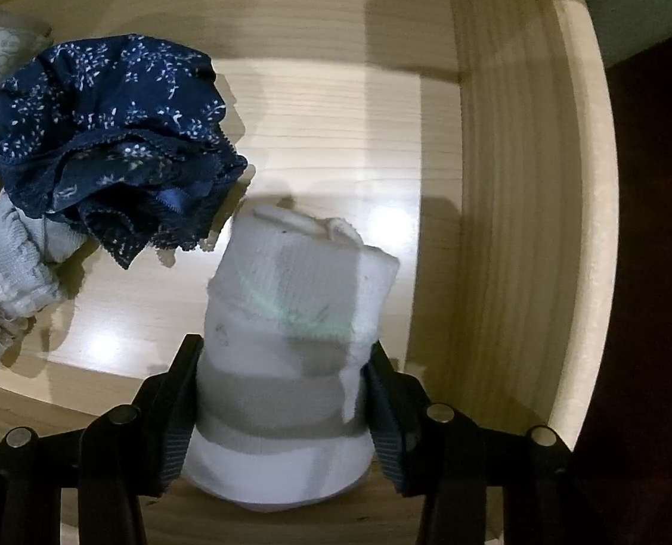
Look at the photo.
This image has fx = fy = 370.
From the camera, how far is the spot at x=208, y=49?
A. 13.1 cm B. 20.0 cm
A.
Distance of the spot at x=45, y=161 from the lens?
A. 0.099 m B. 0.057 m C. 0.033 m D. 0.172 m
A.
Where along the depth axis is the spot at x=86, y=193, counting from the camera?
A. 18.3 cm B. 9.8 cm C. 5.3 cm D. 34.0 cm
B.
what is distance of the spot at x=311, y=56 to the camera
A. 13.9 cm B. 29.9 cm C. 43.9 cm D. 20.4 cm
A.
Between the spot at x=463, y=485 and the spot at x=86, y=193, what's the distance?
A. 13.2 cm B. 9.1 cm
A.
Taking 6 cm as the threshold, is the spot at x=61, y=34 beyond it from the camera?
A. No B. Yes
B.
